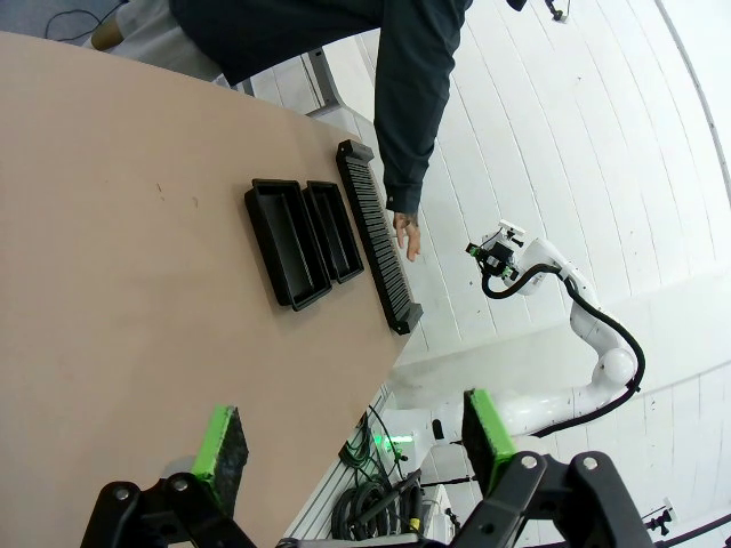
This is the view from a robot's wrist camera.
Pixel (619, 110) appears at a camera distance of 1.72m.
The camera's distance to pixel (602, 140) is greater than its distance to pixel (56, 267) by 1.51m.
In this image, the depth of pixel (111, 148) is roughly 0.34m.
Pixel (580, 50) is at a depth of 1.72m.
